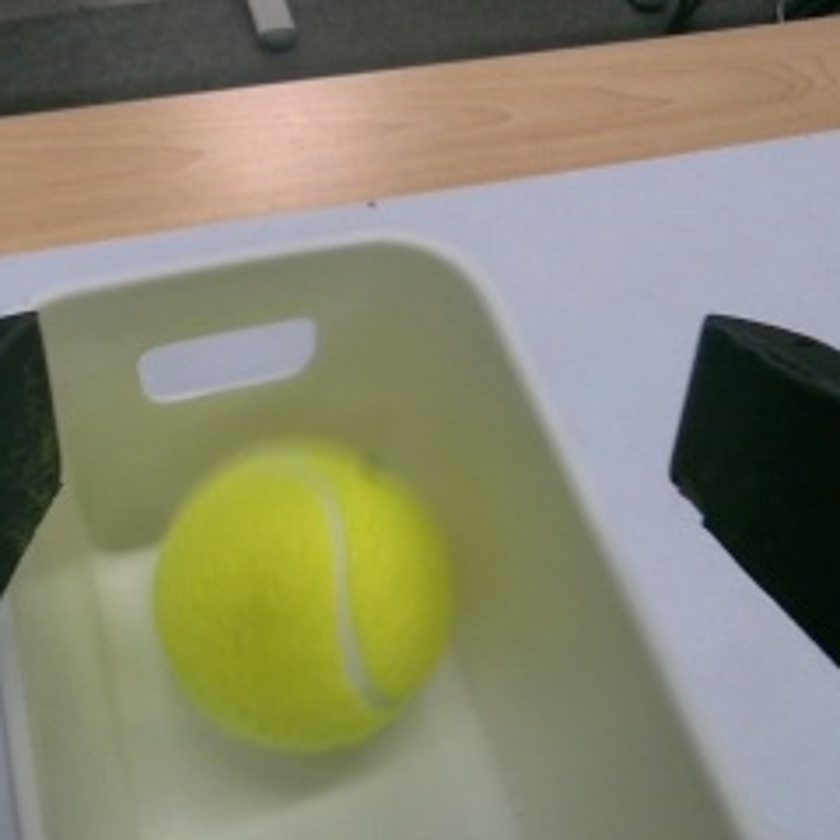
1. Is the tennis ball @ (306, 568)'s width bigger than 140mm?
No.
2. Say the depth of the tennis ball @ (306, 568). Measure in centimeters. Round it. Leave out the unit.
14
